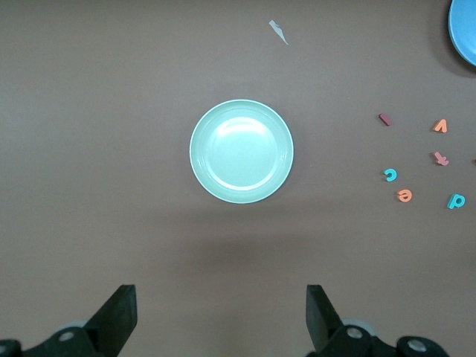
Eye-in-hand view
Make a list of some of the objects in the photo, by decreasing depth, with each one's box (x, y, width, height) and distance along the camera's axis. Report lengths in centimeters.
1. orange plastic letter: [397, 189, 15, 13]; 57.0 cm
2. blue plastic letter: [447, 193, 19, 16]; 56.9 cm
3. blue plastic letter: [383, 168, 14, 14]; 56.5 cm
4. mint green plate: [190, 100, 104, 104]; 56.4 cm
5. orange plastic letter: [434, 119, 13, 14]; 55.0 cm

